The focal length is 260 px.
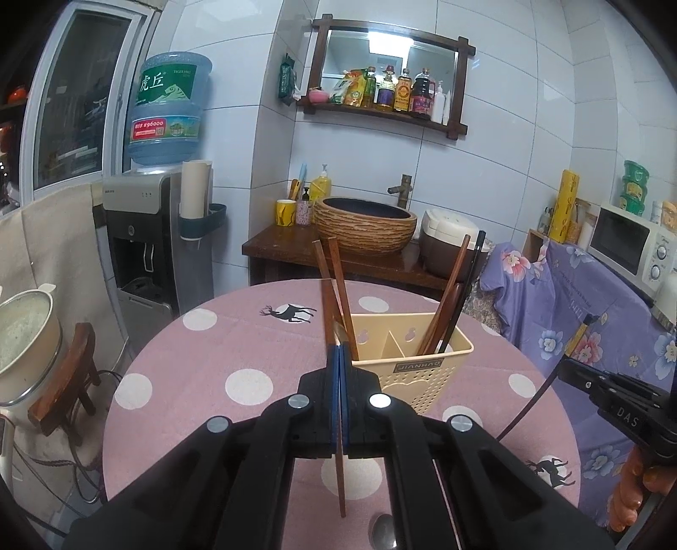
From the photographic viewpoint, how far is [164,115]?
510 millimetres

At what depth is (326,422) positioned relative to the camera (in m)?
0.072

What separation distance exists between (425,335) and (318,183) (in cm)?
96.5

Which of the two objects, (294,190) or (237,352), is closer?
(237,352)

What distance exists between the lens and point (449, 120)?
0.908 meters

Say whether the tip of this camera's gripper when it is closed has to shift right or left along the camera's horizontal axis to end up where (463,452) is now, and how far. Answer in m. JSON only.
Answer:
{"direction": "right", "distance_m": 0.033}

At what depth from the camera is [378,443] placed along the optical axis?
6.4cm

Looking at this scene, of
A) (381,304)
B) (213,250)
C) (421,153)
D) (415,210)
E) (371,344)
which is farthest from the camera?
(415,210)

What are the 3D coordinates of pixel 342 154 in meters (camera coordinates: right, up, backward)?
(0.016, 0.593, -1.089)

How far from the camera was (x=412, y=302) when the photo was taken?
2.077 feet

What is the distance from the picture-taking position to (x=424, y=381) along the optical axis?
243 millimetres

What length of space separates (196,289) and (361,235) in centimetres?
63.3

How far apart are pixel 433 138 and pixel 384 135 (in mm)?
227

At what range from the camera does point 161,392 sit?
284 mm

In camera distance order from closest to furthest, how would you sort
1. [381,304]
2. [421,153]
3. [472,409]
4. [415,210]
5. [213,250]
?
[472,409] → [381,304] → [213,250] → [421,153] → [415,210]

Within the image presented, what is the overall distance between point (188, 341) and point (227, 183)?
633mm

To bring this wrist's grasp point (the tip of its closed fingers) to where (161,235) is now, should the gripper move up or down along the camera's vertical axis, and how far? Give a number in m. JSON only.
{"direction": "up", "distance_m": 0.175}

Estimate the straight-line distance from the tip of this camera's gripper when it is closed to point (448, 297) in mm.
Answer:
194

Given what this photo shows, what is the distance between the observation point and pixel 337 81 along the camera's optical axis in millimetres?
938

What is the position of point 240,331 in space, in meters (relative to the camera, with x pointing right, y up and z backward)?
(-0.180, -0.087, -0.442)

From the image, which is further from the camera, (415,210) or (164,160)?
(415,210)

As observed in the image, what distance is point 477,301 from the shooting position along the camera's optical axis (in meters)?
0.812

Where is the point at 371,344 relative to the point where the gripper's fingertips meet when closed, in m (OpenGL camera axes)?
(0.037, -0.034, -0.155)

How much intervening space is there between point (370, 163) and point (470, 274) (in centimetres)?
99.3

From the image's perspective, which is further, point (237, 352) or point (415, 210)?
point (415, 210)

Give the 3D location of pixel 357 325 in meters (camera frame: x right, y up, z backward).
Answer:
(0.019, -0.044, -0.273)

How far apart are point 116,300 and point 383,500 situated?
3.504 ft
